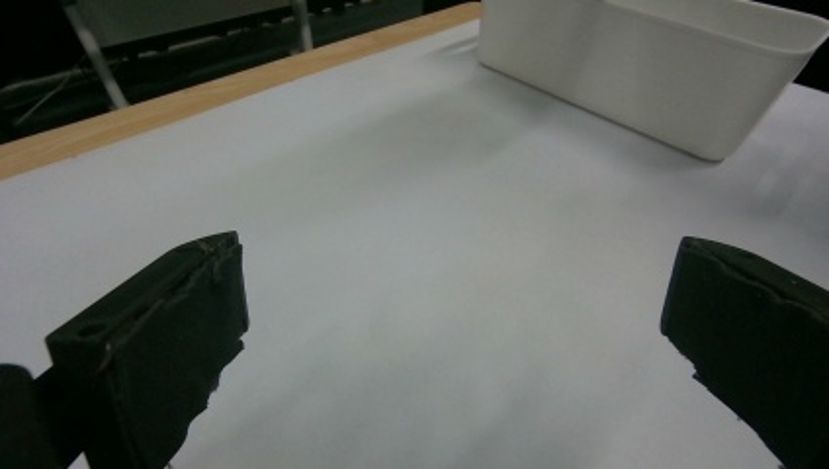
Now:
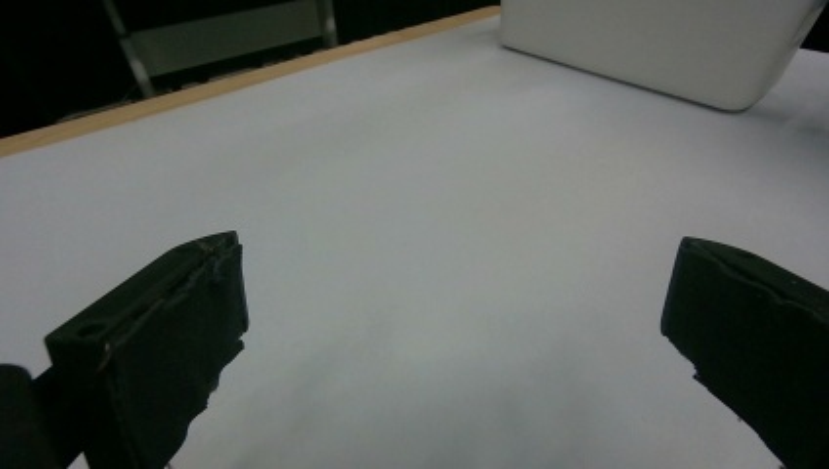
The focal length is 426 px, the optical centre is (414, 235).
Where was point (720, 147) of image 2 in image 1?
[698, 205]
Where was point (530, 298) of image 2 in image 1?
[504, 404]
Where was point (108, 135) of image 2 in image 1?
[47, 175]
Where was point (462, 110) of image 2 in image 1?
[438, 150]
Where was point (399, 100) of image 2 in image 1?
[372, 134]
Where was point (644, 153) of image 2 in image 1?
[623, 212]
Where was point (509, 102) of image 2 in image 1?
[487, 140]
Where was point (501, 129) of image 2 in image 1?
[478, 177]
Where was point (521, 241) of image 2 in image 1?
[495, 329]
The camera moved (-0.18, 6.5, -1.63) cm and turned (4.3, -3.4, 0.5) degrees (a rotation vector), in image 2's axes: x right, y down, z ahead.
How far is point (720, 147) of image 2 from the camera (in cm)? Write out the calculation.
In image 1: (698, 205)
Lens distortion: small
Without the rotation = (698, 205) rotated by (-4.3, 3.4, -0.5) degrees = (735, 234)
Shift in y = 234 - 147 = 87 px
Pixels from centre = 234 - 235 = -1 px
Depth = (focal length · move down - pixels from centre · move ahead) / shift = (426 · 6.5 - (-1) · (-1.63)) / 87 = (2769 - 1.63) / 87 = 2767.37 / 87 = 31.8 cm
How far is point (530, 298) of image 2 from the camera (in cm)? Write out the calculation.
In image 1: (504, 404)
Lens distortion: small
Without the rotation = (504, 404) rotated by (-4.3, 3.4, -0.5) degrees = (536, 444)
Shift in y = 444 - 298 = 146 px
Pixels from centre = 444 - 235 = 209 px
Depth = (focal length · move down - pixels from centre · move ahead) / shift = (426 · 6.5 - 209 · (-1.63)) / 146 = (2769 - (-340.67)) / 146 = 3109.67 / 146 = 21.3 cm
